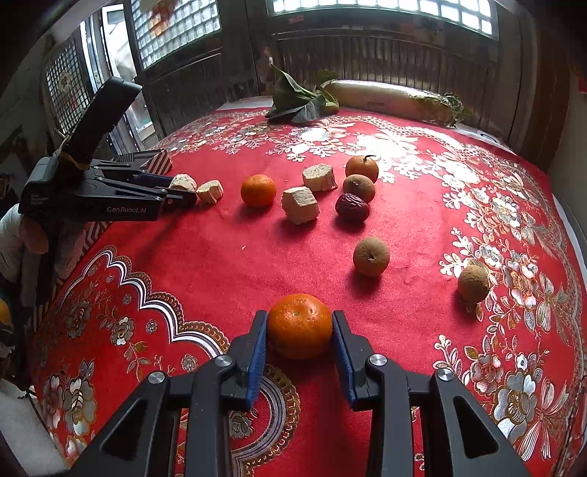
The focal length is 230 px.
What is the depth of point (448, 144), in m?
0.265
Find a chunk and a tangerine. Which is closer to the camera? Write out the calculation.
Chunk: pixel (298, 201), depth ≈ 16.4 cm
Tangerine: pixel (298, 321), depth ≈ 10.2 cm
Comparison: 10.2 < 16.4
Closer: tangerine
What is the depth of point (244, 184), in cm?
19.1
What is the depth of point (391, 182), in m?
0.209
